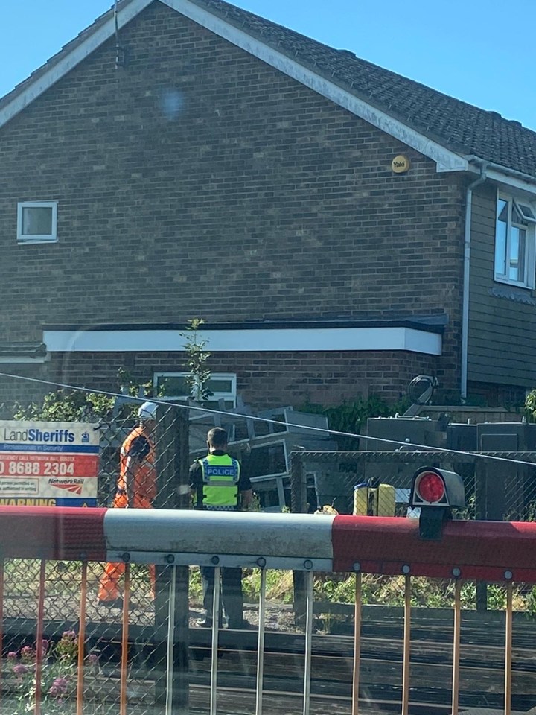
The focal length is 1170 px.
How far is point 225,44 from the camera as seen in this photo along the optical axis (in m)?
19.1

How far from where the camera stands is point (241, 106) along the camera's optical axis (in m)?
18.9

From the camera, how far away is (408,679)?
403 centimetres

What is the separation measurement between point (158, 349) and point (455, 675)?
14.0m

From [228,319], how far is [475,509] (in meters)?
8.97

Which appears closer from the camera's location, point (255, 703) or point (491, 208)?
point (255, 703)

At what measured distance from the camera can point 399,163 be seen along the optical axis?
17375 mm

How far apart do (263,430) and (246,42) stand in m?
6.66

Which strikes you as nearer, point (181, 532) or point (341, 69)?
point (181, 532)

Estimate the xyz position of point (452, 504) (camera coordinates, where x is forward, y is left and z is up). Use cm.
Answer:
(402, -64, -51)

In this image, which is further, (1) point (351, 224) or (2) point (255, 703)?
(1) point (351, 224)

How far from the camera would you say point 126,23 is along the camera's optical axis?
65.6 feet

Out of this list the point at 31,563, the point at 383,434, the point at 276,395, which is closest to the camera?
the point at 31,563

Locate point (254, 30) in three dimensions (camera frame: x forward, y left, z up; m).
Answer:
(18.84, 0.21, 5.27)

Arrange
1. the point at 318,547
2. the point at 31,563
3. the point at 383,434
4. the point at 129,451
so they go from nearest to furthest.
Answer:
1. the point at 318,547
2. the point at 31,563
3. the point at 129,451
4. the point at 383,434

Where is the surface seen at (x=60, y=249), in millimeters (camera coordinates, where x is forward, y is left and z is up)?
(20141, 3577, 1869)

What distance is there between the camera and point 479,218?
57.5ft

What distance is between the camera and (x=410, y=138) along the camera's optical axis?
17.2 m

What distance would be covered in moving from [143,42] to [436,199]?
6.17m

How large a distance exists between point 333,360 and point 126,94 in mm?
6569

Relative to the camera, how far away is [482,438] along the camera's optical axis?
39.1ft

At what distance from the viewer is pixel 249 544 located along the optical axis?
13.8 feet

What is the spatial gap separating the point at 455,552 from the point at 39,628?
1.59 m
